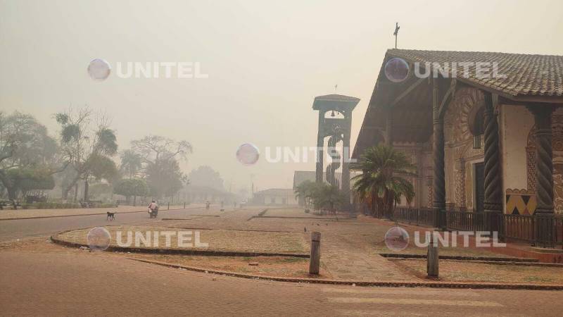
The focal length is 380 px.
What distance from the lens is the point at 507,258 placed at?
10391mm

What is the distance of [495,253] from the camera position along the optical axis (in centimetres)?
1123

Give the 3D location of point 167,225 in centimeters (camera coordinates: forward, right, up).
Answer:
(1995, -603, -354)

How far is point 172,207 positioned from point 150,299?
6356cm

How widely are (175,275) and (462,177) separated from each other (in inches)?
611

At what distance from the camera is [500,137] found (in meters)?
12.8

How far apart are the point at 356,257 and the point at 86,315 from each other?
7184 millimetres

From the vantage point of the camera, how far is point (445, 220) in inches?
590

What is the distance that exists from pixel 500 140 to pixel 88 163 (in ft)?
189

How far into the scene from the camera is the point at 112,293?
6.04 meters

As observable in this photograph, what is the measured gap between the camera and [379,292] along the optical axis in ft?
22.3

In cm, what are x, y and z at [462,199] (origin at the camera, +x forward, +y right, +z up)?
(1838, 880, -200)

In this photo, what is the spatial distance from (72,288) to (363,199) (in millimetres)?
11175

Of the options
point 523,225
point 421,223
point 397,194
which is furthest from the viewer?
point 421,223

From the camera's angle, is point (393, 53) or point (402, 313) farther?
point (393, 53)

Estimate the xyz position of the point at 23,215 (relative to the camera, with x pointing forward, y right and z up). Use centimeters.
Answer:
(2656, -1810, -398)

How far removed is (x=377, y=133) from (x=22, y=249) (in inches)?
867

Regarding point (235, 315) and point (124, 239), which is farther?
point (124, 239)

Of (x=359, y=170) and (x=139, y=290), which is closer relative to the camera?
(x=139, y=290)

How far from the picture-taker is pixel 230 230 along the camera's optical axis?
61.5 ft

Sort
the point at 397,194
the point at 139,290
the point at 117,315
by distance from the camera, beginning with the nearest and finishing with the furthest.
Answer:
the point at 117,315, the point at 139,290, the point at 397,194

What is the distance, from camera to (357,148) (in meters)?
28.9

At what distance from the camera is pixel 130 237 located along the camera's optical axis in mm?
13750
